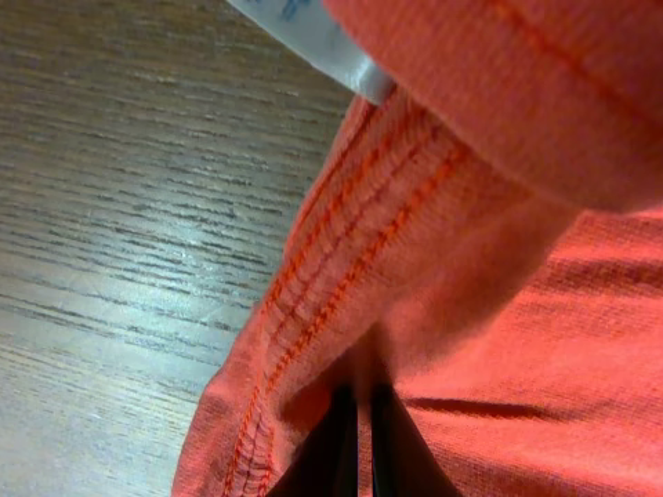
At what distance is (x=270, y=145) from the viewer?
80 millimetres

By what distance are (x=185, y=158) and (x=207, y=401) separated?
2.44 inches

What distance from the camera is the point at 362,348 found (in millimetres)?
86

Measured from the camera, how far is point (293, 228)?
0.086m

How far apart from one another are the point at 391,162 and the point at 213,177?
3.6 cm

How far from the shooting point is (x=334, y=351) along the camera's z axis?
0.086 m

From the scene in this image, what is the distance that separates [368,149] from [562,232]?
1.37 inches

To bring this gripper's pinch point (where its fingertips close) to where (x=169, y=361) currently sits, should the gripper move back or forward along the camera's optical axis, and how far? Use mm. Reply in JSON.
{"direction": "forward", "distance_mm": 21}

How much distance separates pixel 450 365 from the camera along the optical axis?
0.089 m

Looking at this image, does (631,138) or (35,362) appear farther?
(35,362)

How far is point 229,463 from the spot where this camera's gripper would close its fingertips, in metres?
0.047

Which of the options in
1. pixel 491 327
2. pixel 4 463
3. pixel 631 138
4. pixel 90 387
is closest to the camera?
pixel 631 138

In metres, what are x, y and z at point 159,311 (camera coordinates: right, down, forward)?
(-0.040, 0.015, 0.108)

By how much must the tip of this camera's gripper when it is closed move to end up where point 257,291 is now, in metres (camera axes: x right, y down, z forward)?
(-0.023, -0.025, 0.002)

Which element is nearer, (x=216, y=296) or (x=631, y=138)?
(x=631, y=138)

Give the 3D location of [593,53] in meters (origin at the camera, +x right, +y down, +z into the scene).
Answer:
(0.033, -0.025, 0.053)

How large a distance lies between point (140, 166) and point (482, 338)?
74 millimetres

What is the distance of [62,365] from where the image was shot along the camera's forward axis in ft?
0.423

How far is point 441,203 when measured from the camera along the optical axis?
0.225 ft

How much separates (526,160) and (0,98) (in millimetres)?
99

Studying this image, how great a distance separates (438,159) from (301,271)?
3.3 cm

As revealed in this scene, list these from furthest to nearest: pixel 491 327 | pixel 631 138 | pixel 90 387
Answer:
1. pixel 90 387
2. pixel 491 327
3. pixel 631 138

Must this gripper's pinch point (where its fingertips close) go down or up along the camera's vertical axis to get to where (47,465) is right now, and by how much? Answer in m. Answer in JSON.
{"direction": "down", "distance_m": 0.040}

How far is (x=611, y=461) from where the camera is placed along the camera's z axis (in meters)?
0.091

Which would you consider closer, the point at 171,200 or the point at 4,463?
the point at 171,200

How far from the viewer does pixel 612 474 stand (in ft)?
0.303

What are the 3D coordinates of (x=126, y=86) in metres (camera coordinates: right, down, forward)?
(-0.037, -0.029, 0.083)
